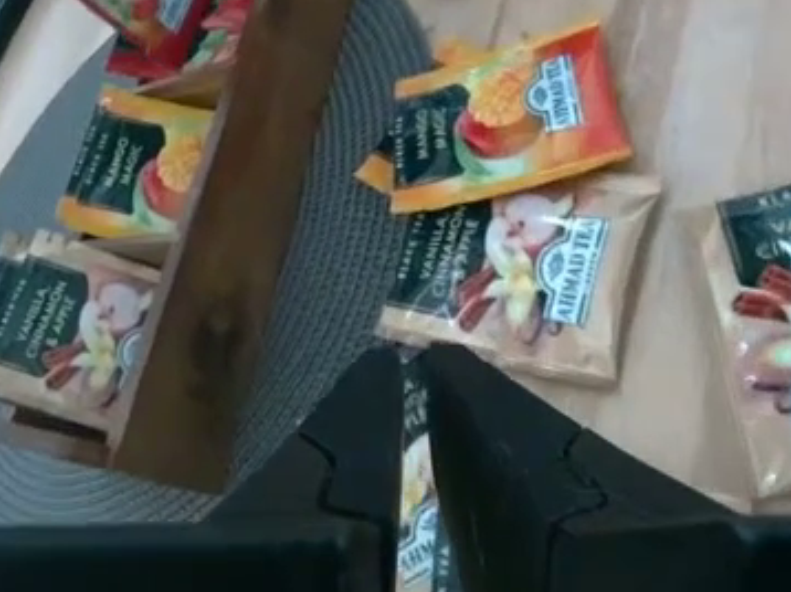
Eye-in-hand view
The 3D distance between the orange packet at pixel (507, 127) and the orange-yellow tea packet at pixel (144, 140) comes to 16.0 cm.
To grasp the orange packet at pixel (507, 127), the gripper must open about 7.6 cm.
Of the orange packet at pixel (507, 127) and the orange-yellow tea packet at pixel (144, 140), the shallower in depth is the orange packet.
